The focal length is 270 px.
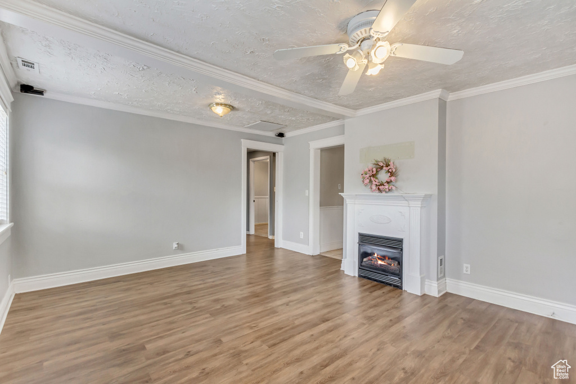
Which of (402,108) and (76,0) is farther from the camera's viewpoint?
(402,108)

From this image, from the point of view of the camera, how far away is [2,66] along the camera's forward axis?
2600 mm

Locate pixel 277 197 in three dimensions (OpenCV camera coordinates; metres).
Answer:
(-0.24, 0.11, 6.05)

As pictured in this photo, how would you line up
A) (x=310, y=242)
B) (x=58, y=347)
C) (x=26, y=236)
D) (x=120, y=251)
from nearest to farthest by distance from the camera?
(x=58, y=347), (x=26, y=236), (x=120, y=251), (x=310, y=242)

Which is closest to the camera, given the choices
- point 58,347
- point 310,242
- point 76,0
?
point 76,0

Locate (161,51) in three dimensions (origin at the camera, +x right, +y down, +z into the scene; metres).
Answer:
(-1.06, -1.19, 2.30)

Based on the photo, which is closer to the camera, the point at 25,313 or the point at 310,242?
the point at 25,313

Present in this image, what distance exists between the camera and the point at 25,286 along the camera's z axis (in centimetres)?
333

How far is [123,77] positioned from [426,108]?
11.7 ft

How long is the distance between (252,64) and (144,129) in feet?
8.22

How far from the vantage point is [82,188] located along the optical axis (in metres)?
3.73

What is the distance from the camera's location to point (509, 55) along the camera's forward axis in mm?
2412

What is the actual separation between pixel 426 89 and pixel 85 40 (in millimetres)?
3374

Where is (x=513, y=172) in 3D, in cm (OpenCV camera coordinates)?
(247, -21, 298)

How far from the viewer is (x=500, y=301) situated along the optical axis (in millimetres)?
3049

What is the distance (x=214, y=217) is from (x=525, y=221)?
443 cm

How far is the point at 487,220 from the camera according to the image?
3162 millimetres

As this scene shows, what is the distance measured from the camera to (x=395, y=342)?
7.44ft

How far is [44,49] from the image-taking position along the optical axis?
93.4 inches

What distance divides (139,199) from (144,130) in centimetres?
107

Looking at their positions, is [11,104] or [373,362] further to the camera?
[11,104]

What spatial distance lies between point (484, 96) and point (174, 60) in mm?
3373

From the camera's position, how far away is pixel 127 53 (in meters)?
2.24
